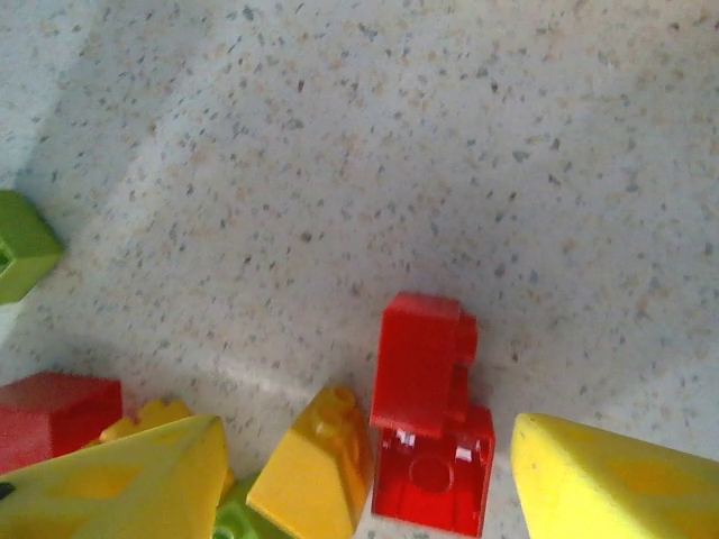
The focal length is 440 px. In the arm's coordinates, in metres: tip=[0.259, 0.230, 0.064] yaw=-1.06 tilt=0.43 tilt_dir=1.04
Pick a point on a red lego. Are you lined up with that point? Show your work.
Red lego: pixel (53, 412)
Going straight down, the gripper lands at: (385, 400)
Error right in the image ≈ -0.113 m
Error up in the image ≈ -0.015 m
Image right, in the arm's axes = (cos(yaw), sin(yaw)) = (cos(-1.06), sin(-1.06)) = (0.489, -0.872)
Image up, in the arm's axes = (-sin(yaw), cos(yaw)) = (0.872, 0.489)
Move = error right · image right + error up · image up = -0.113 · (0.489, -0.872) + (-0.015) · (0.872, 0.489) = (-0.068, 0.091) m
New position = tip + move = (0.259, 0.230) + (-0.068, 0.091) = (0.191, 0.321) m
Distance to move = √((-0.068)² + 0.091²) = 0.114 m
Lined up (within 0.02 m)? 0.114 ≥ 0.02, so no
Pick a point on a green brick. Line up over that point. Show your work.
Green brick: pixel (30, 252)
Going straight down, the gripper lands at: (385, 400)
Error right in the image ≈ -0.130 m
Error up in the image ≈ 0.038 m
Image right, in the arm's axes = (cos(yaw), sin(yaw)) = (cos(-1.06), sin(-1.06)) = (0.489, -0.872)
Image up, in the arm's axes = (-sin(yaw), cos(yaw)) = (0.872, 0.489)
Move = error right · image right + error up · image up = -0.130 · (0.489, -0.872) + 0.038 · (0.872, 0.489) = (-0.030, 0.132) m
New position = tip + move = (0.259, 0.230) + (-0.030, 0.132) = (0.229, 0.362) m
Distance to move = √((-0.030)² + 0.132²) = 0.135 m
Lined up before the move (within 0.02 m)? 0.135 ≥ 0.02, so no
